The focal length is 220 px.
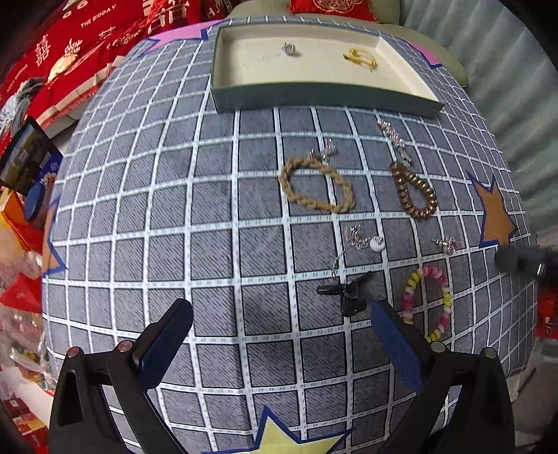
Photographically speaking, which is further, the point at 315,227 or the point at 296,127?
the point at 296,127

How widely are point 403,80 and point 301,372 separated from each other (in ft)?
1.337

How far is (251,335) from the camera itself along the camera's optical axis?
0.143m

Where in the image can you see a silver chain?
(394, 134)

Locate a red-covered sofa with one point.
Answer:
(87, 41)

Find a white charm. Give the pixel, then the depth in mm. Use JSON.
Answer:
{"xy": [376, 243], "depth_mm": 158}

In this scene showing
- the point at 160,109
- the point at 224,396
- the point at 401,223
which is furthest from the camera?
the point at 160,109

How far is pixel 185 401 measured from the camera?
0.407ft

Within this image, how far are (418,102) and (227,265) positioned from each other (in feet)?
0.920

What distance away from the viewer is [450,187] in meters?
0.186

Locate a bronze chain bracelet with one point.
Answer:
(413, 190)

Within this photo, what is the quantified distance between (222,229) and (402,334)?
13.7 centimetres

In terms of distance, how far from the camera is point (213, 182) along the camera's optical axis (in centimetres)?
16.9

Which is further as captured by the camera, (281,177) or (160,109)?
(160,109)

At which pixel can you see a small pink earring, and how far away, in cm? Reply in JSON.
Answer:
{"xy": [444, 244], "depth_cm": 16.5}

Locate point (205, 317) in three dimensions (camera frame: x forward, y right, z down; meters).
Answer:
(0.144, -0.056, 0.058)

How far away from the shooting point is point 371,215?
170mm

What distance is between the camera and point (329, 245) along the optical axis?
0.530 ft

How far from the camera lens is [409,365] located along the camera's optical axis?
0.197 ft

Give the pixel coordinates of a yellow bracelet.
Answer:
[361, 58]

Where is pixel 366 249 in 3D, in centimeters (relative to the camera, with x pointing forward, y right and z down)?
(16.2, 6.7, 0.8)

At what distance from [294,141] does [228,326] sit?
0.165 metres

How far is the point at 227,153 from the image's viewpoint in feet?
0.579
